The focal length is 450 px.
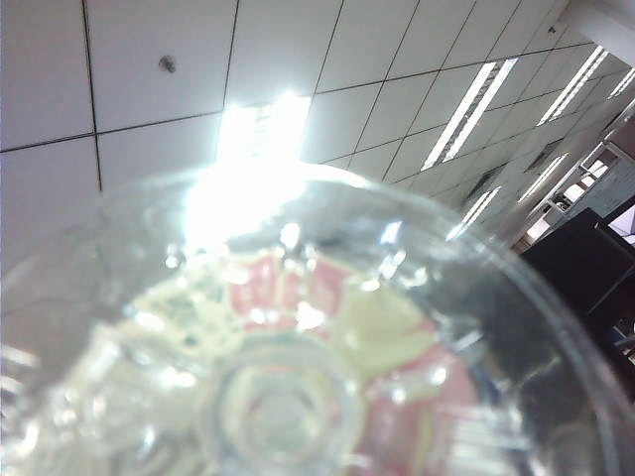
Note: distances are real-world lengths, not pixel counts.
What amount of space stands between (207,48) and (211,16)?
0.136 m

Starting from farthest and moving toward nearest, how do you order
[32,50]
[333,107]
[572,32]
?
[572,32] > [333,107] > [32,50]

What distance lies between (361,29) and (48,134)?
1.606m

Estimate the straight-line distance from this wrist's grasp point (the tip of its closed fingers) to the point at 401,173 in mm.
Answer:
3964

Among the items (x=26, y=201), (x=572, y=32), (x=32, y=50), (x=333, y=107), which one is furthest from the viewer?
(x=572, y=32)

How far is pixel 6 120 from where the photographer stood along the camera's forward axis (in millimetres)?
1670

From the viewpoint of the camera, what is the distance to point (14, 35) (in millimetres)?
1484

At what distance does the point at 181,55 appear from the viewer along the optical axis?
1.901 metres

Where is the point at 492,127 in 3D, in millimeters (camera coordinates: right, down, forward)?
(1597, -1073, 4334)

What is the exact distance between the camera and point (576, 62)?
4.395 meters

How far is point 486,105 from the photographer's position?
3.919 meters

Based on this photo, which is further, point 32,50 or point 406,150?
point 406,150

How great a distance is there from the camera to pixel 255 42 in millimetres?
2081

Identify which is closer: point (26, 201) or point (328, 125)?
point (26, 201)

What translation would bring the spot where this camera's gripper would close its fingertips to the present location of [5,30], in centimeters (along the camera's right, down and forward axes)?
(-103.7, -72.1, 136.5)

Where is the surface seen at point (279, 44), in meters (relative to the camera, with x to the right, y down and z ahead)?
(-0.224, -0.937, 2.170)

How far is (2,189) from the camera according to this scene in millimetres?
1865

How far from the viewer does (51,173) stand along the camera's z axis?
1.945 metres

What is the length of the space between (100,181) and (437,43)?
7.151 ft

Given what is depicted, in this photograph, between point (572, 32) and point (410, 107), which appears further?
point (572, 32)

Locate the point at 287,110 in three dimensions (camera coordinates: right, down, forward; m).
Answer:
(-0.217, -0.722, 2.526)

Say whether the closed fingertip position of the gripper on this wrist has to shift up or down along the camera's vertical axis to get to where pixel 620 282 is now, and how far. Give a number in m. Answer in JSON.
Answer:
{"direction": "down", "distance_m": 0.095}

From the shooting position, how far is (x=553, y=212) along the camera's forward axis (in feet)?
24.060

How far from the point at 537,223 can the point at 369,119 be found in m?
5.849

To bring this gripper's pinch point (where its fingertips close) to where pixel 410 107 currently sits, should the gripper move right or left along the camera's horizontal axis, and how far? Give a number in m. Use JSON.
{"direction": "right", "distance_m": 0.621}

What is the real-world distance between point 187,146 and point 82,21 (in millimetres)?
774

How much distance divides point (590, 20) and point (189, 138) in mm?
3114
